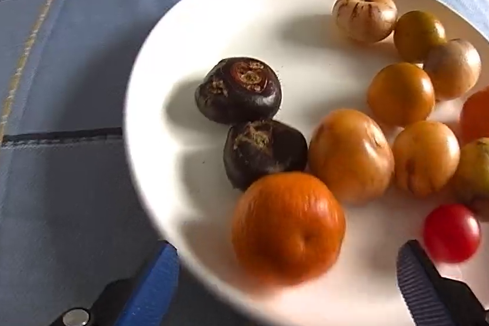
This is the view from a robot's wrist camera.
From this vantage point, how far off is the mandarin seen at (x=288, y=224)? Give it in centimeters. ~13.0 cm
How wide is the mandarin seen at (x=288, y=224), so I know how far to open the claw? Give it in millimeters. ~45 mm
